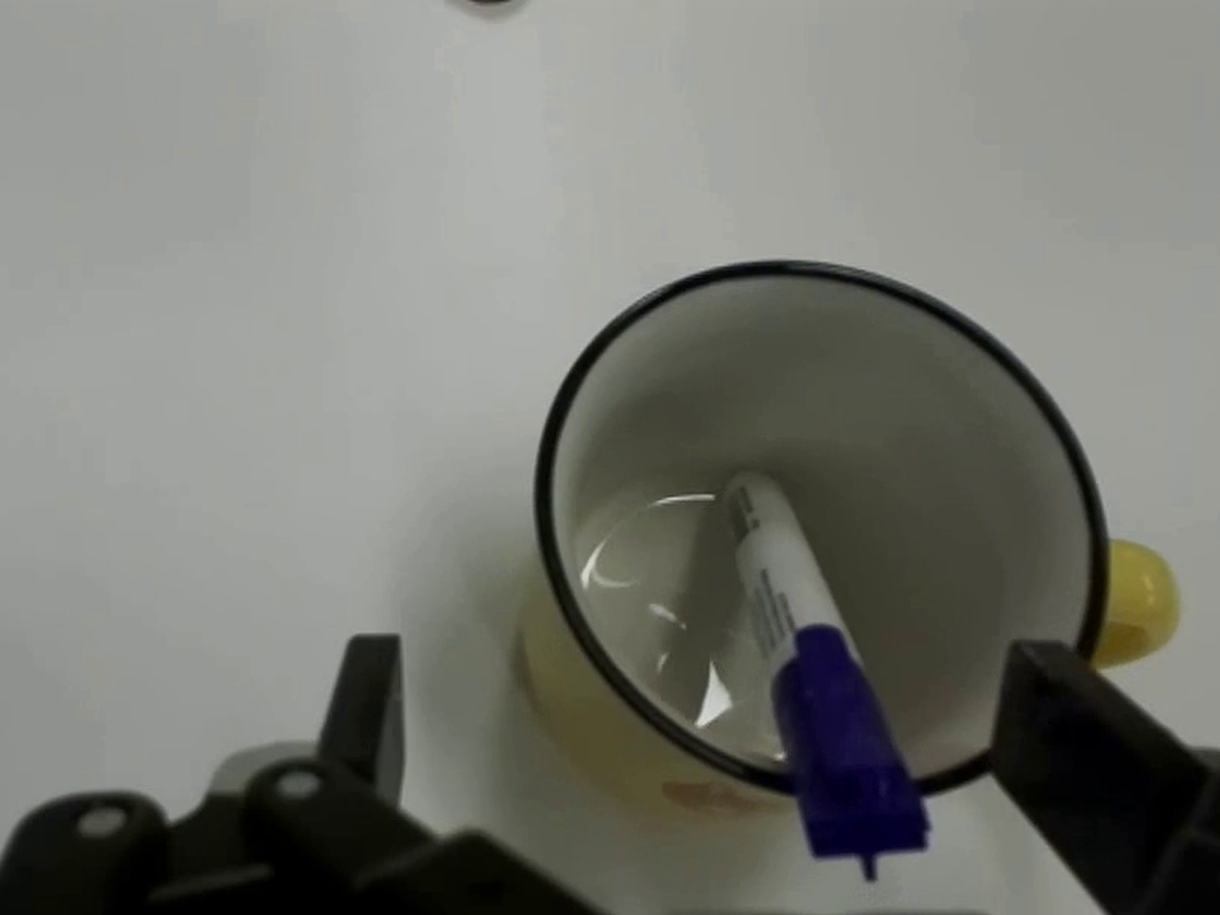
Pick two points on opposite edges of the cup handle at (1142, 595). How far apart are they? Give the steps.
True span ≈ 2.1 cm
Edges: (1133, 660), (1149, 548)
Span in pixels = sqrt((1149 - 1133)^2 + (660 - 548)^2) = 113 px
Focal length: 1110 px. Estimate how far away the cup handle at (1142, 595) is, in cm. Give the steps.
Distance from the camera = focal length * true span / span in pixels = 1110 * 2.1 / 113 = 20.6 cm
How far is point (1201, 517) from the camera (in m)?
0.284
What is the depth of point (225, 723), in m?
0.251
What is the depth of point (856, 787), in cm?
14.2
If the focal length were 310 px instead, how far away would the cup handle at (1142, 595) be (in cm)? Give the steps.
Distance from the camera = focal length * true span / span in pixels = 310 * 2.1 / 113 = 5.8 cm
